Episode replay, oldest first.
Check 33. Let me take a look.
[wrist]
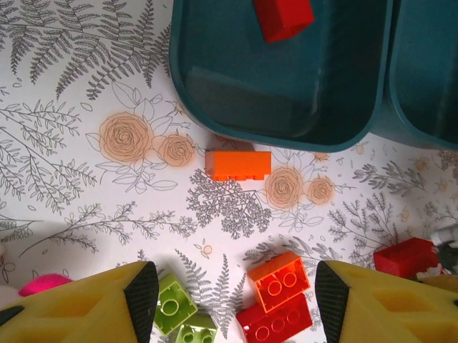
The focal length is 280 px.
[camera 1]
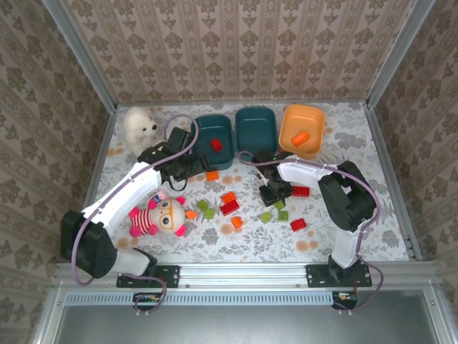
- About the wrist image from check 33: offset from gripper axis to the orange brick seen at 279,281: right: 41 mm; down: 124 mm
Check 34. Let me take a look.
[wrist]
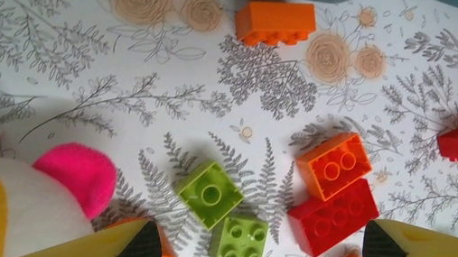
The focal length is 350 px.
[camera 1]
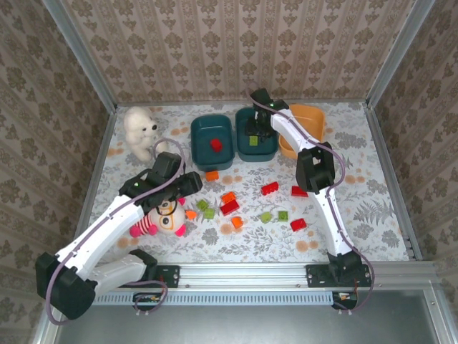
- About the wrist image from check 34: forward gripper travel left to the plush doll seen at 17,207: 43 mm
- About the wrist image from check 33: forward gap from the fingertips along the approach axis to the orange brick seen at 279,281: 111 mm
